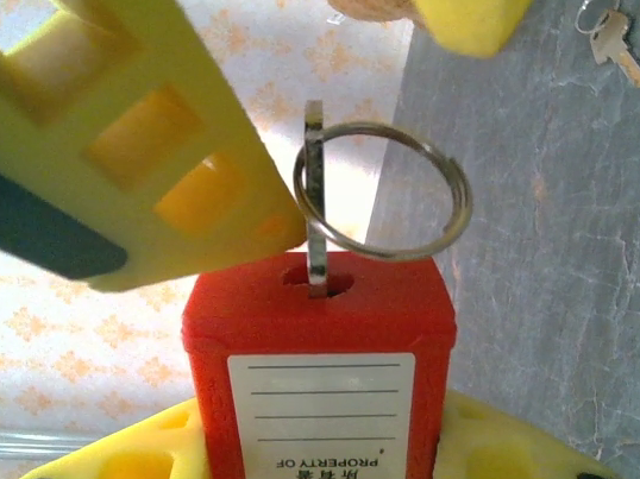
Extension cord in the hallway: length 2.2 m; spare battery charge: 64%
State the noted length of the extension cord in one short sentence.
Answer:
The extension cord is noted as 2.2 m long.
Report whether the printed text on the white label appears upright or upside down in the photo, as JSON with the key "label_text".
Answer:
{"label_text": "upside down"}
whats closer to the camera the red padlock seen at [318, 402] or the spot at [250, 80]
Reply in plain English.
Answer:
Between the spot at [250, 80] and the red padlock seen at [318, 402], the nearer to the camera turns out to be the red padlock seen at [318, 402].
What's the distance between the key seen at [315, 199] and the red padlock seen at [318, 402] (centimetres)? Reply in plain English.
Answer:
The actual distance between the key seen at [315, 199] and the red padlock seen at [318, 402] is close to 2.9 cm.
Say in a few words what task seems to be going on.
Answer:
Using a key in a padlock
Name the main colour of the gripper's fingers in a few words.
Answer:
Yellow
